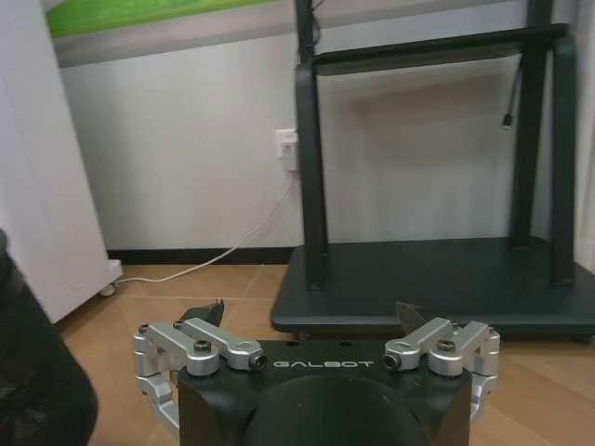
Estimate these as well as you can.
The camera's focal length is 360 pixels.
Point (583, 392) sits 60 centimeters from the camera.
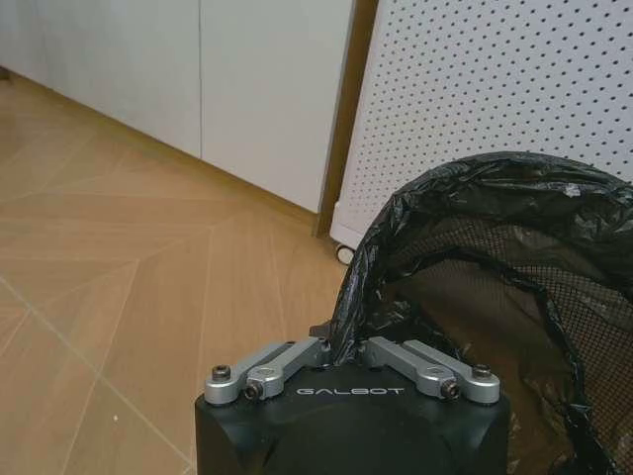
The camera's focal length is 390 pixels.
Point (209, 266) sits 80 centimeters from the camera.
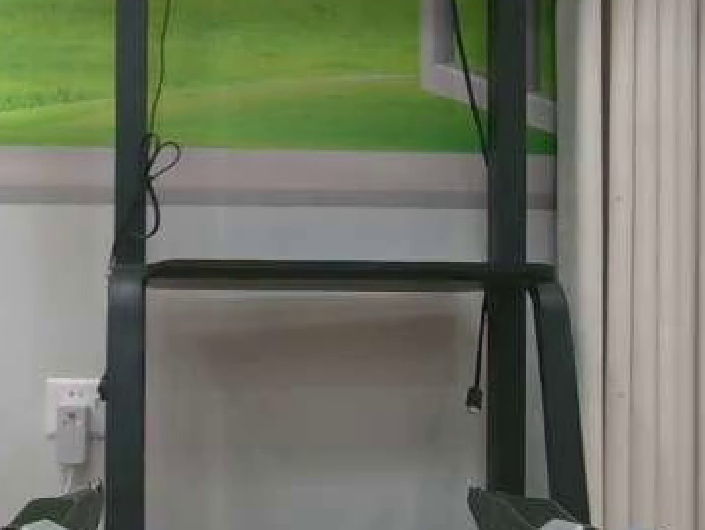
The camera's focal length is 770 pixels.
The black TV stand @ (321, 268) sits 85 centimeters from the camera.
